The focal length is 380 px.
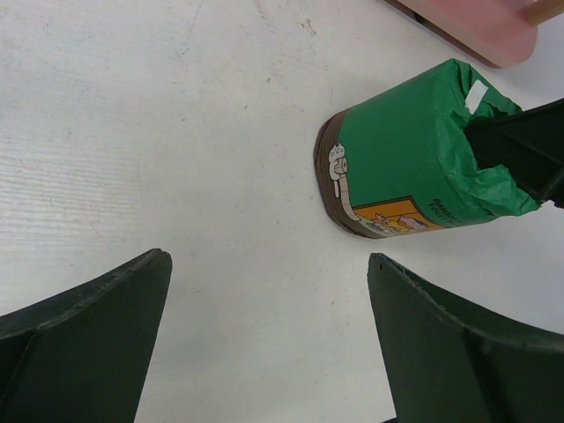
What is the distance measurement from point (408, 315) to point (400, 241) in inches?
11.10

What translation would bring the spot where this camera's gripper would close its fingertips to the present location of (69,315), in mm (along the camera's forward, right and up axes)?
(-67, -41, -4)

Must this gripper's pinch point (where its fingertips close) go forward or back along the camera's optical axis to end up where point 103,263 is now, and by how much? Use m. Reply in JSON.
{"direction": "forward", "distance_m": 0.079}

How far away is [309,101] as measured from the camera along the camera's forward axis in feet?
1.084

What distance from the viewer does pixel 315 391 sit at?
0.977ft

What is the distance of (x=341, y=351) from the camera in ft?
1.037

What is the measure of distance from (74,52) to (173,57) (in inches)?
2.47

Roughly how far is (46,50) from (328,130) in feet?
0.665

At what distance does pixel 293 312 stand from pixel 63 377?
0.229m

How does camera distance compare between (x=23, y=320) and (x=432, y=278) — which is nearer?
(x=23, y=320)

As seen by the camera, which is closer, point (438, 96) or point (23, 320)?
point (23, 320)

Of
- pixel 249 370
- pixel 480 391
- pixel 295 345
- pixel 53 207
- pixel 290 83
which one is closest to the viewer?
pixel 480 391

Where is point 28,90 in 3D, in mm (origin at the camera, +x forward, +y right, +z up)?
(218, -147, 70)

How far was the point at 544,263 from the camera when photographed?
20.36 inches

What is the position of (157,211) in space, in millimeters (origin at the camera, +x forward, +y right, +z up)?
(250, -82, 0)

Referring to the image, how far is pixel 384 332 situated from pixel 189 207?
174mm

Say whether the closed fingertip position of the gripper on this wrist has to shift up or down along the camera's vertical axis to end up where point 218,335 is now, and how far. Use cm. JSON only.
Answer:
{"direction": "down", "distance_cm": 6.7}

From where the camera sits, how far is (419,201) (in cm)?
24.9

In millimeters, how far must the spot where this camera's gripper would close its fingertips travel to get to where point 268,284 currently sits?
143

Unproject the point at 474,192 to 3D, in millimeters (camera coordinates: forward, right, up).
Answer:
(224, 113, 11)

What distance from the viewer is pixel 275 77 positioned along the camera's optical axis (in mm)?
314

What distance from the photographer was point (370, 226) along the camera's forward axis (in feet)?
0.985

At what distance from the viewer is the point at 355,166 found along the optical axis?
0.284 meters

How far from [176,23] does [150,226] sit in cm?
14.7

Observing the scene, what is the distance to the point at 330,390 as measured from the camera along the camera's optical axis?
12.02 inches

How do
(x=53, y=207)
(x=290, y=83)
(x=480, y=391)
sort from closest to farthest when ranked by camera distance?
(x=480, y=391)
(x=53, y=207)
(x=290, y=83)
